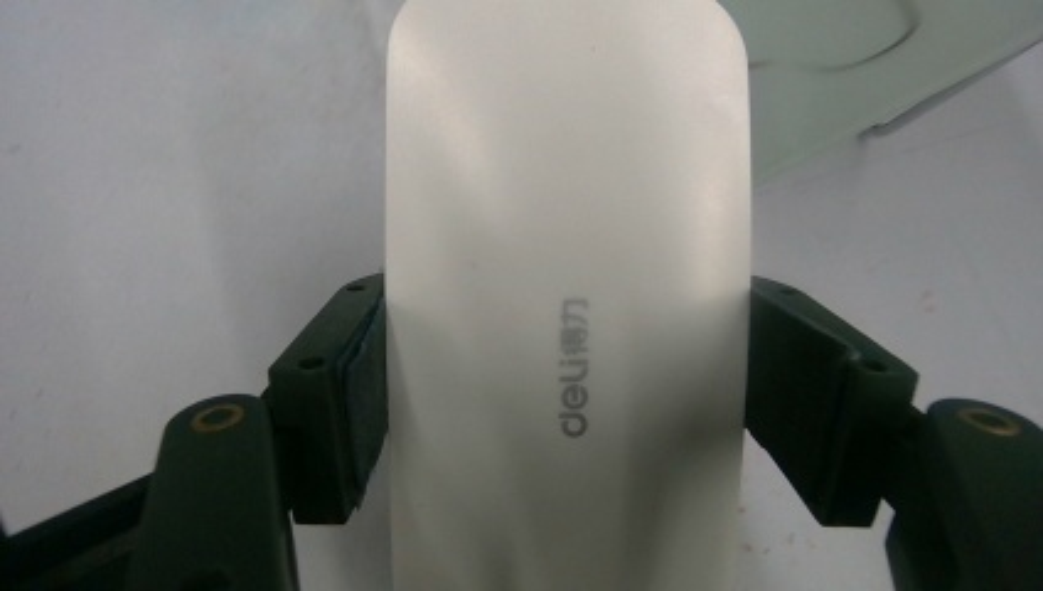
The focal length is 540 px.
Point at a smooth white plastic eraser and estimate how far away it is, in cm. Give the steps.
Location: (569, 119)
Endpoints: (387, 295), (746, 295)
Span in pixels = 746 − 387 = 359 px
Real span ≈ 5.9 cm
Distance from the camera = focal length × real span ÷ span in pixels = 540 × 5.9 ÷ 359 = 8.9 cm
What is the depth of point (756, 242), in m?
0.207
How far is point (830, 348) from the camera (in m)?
0.074
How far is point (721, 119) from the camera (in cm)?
8.7
